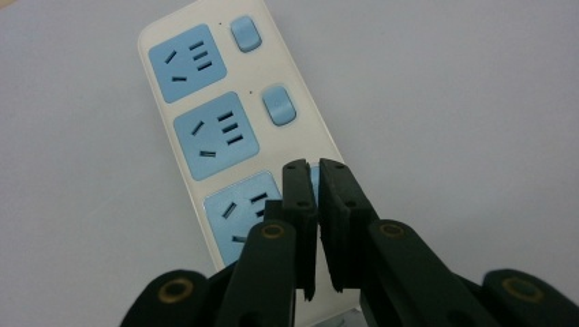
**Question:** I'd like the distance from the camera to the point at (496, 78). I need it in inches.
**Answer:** 6.2 in

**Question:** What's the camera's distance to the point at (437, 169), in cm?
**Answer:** 15.1 cm

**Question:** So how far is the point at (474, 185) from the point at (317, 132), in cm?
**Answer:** 8.5 cm

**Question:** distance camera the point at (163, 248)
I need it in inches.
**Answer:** 6.4 in

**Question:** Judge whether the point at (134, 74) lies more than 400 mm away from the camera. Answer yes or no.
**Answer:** no

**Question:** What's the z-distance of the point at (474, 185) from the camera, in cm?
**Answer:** 14.8 cm

